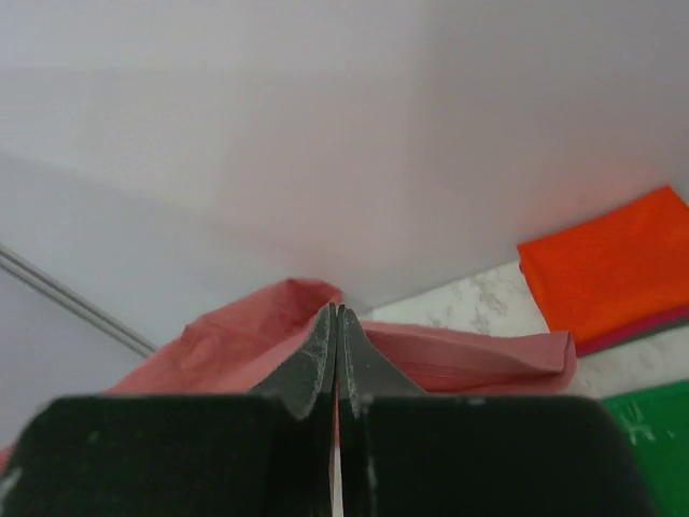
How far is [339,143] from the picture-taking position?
0.613 m

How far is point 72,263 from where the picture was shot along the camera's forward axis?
2.740ft

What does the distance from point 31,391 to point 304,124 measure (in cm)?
73.3

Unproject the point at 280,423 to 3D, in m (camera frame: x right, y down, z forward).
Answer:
(-0.006, 0.015, 0.039)

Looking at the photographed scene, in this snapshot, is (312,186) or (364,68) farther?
(312,186)

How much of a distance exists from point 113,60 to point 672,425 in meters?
0.812

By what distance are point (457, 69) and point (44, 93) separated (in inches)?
22.31

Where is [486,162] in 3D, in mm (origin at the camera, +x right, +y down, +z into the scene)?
(210, -143, 615)

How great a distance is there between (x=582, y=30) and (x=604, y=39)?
0.096ft

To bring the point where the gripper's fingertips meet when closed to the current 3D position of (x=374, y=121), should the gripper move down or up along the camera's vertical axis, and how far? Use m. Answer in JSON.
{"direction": "up", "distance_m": 0.213}

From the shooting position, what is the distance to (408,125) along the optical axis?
23.03 inches

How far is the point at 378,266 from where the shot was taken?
0.784 metres

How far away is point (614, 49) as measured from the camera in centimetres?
49.7

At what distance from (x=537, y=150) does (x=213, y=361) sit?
56.3 centimetres

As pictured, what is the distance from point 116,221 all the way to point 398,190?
19.78 inches

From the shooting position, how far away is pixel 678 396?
444 mm

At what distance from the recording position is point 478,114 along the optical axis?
22.30 inches

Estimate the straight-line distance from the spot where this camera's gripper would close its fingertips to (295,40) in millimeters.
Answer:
474

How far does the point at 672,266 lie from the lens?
53.6 centimetres

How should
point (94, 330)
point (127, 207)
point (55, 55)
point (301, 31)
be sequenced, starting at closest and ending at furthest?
point (301, 31)
point (55, 55)
point (127, 207)
point (94, 330)

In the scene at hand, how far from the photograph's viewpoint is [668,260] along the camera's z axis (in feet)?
1.787

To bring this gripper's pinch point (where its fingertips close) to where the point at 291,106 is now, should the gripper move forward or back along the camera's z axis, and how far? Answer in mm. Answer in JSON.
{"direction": "forward", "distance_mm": 428}

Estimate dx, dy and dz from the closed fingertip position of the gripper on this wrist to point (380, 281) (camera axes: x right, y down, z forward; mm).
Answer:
(75, 22, 663)

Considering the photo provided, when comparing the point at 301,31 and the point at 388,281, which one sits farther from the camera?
the point at 388,281

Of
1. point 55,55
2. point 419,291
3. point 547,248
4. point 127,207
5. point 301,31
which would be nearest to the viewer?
point 301,31

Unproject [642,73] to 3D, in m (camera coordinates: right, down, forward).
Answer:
(0.370, -0.229, 0.514)
